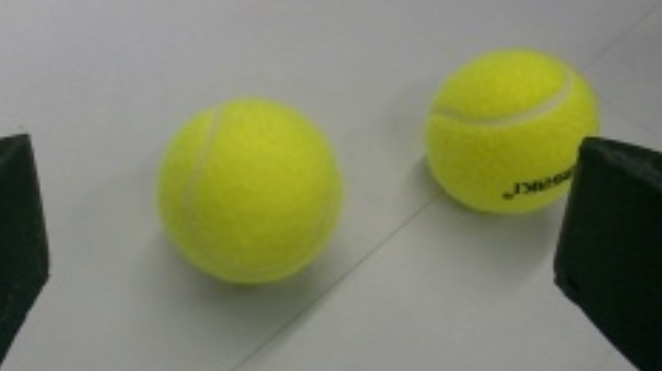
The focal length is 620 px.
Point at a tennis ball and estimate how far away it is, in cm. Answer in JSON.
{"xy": [246, 181], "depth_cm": 19.6}
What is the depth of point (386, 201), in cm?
27.1
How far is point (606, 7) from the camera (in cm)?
37.4
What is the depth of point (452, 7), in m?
0.356
